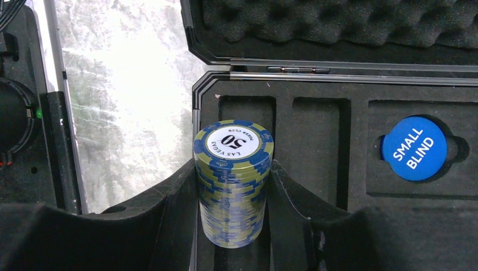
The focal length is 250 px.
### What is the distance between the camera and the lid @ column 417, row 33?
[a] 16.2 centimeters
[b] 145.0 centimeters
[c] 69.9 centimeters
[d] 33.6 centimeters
a

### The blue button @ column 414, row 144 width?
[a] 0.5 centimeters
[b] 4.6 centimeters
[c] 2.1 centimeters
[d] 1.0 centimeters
b

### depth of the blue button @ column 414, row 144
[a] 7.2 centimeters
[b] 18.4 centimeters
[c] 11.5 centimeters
b

